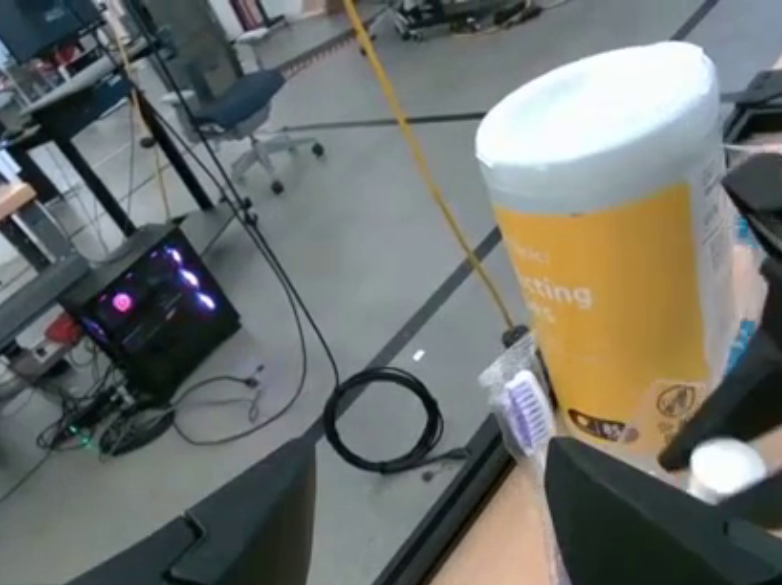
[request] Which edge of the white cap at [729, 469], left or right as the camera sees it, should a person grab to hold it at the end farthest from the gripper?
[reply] right
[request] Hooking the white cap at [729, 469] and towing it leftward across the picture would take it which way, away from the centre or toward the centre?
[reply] toward the centre
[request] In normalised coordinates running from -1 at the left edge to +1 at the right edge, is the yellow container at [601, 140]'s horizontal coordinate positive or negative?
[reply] positive
